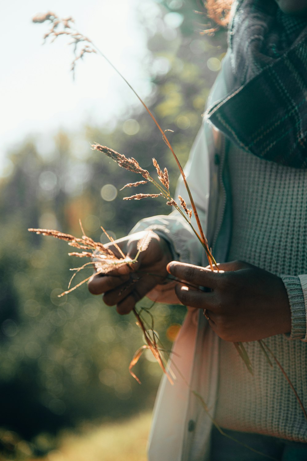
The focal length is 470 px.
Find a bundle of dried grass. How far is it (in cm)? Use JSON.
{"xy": [106, 266], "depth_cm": 59.6}
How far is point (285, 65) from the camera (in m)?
0.695
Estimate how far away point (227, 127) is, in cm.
72.2
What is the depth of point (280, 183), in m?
0.728
